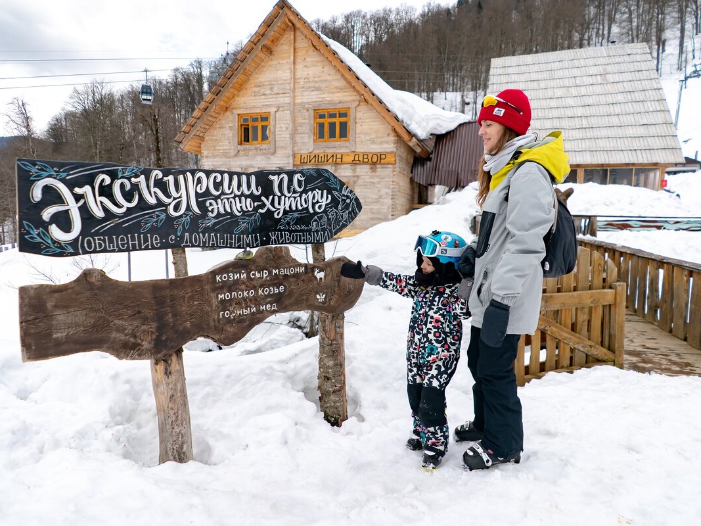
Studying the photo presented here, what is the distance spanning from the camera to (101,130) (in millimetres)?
32569

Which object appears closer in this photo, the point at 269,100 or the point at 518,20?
the point at 269,100

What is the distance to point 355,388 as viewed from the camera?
3974 mm

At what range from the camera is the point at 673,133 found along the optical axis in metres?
22.0

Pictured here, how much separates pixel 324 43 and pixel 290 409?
13.4m

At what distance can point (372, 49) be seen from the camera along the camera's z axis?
52.7 m

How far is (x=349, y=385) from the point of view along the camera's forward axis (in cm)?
400

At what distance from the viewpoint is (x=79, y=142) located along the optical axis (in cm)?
3377

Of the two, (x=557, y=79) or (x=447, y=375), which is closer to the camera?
(x=447, y=375)

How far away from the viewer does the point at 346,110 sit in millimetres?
14902

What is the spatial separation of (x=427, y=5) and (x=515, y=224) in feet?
234

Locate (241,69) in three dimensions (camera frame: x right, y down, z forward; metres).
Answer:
(-3.92, -6.93, 14.69)

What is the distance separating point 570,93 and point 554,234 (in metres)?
28.4

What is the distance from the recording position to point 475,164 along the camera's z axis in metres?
14.8

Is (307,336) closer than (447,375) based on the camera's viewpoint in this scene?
No

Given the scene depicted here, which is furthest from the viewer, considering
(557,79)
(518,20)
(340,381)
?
(518,20)

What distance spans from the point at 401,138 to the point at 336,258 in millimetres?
12277

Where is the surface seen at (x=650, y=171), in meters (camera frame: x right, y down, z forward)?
(15.54, -4.76, 21.95)

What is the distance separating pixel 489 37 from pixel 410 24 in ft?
38.2

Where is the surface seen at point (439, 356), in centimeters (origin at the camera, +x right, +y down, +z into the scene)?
(60, 64, 283)

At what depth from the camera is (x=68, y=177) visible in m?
2.38

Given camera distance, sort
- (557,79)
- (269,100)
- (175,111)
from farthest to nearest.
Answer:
(175,111) → (557,79) → (269,100)

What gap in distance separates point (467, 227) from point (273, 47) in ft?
33.0
